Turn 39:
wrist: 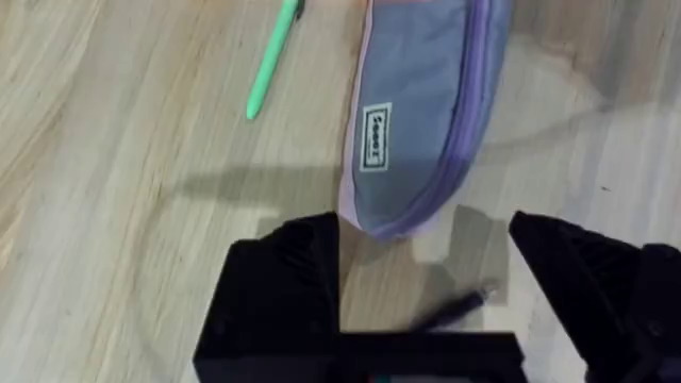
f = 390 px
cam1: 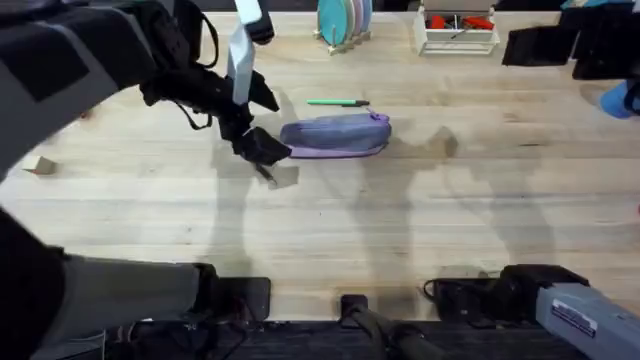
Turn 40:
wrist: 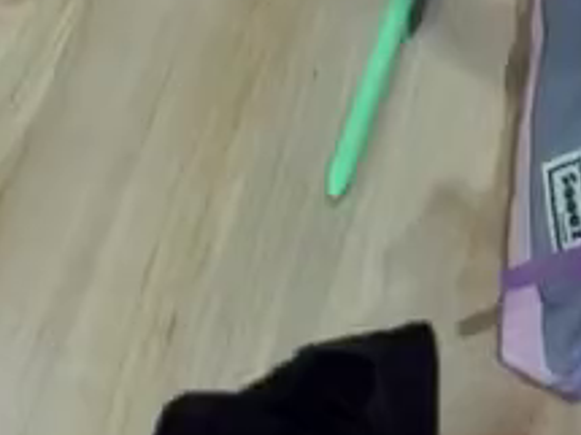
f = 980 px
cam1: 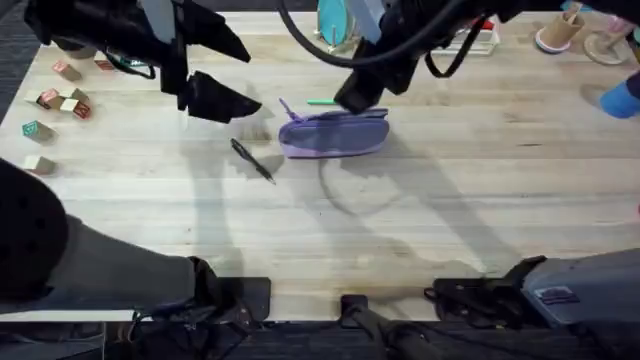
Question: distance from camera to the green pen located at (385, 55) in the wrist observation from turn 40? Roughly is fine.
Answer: ~41 cm.

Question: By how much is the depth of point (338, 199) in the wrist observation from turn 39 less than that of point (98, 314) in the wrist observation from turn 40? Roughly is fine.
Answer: 12 cm.

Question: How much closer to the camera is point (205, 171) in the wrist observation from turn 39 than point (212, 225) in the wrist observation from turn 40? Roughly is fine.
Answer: 13 cm.

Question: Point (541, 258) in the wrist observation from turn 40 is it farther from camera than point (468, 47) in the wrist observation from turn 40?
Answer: No.

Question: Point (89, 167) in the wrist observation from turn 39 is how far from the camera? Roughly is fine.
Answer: ~27 cm.

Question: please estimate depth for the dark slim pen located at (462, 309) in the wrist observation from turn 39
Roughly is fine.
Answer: ~27 cm.

